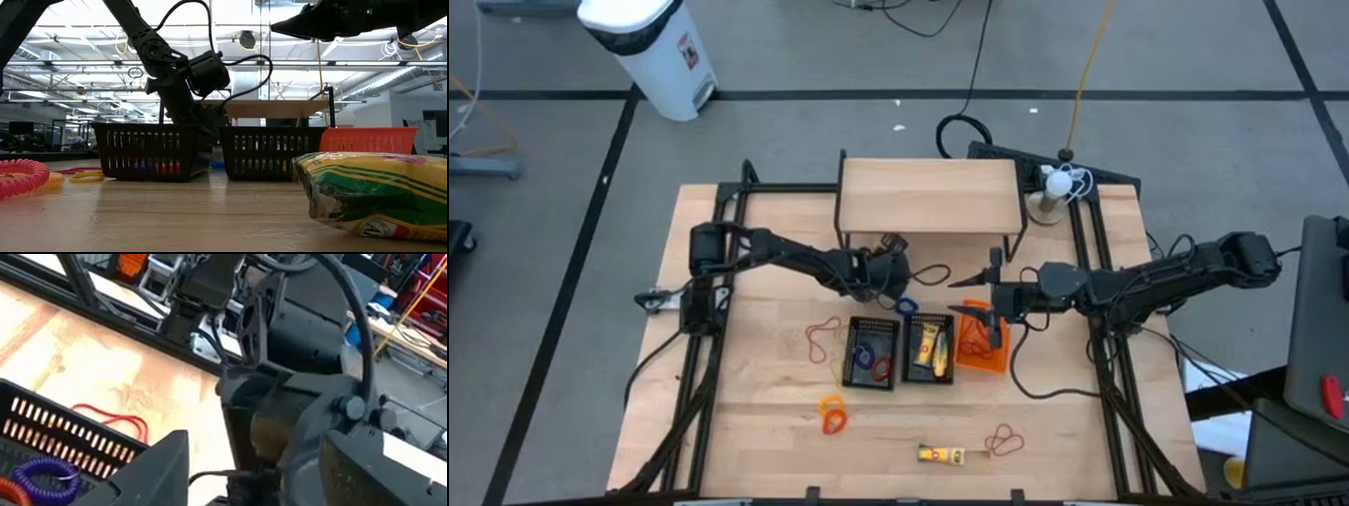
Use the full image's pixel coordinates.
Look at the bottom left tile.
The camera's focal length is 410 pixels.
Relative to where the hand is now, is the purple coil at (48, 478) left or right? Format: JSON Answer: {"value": "left"}
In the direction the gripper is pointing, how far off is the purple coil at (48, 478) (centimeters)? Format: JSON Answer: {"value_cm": 19.9}
